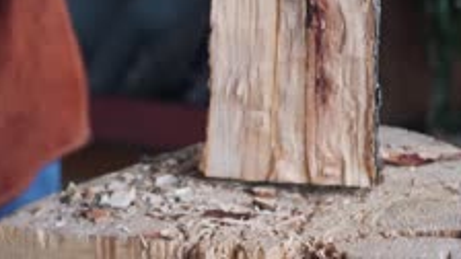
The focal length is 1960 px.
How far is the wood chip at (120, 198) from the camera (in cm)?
109.9
